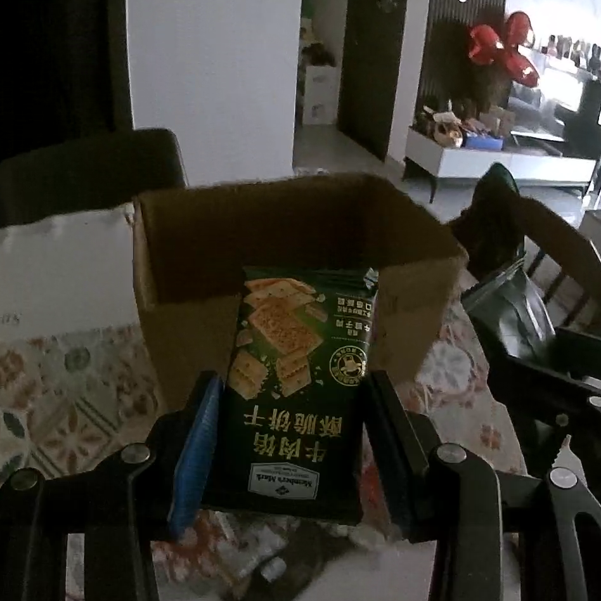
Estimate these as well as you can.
1. How wide is the green cracker packet located at (x=291, y=425), so I know how far to open the claw?
Somewhere near 40 mm.
2. Looking at this photo, what's the depth of the green cracker packet located at (x=291, y=425)?
I'd estimate 110 mm.
3. Find the real distance, not the image one, between the green cracker packet located at (x=291, y=425) and the cardboard box located at (x=196, y=238).
About 265 mm.
4. How far away does the cardboard box located at (x=196, y=238) sit from the point where this was shot?
That's 346 mm.
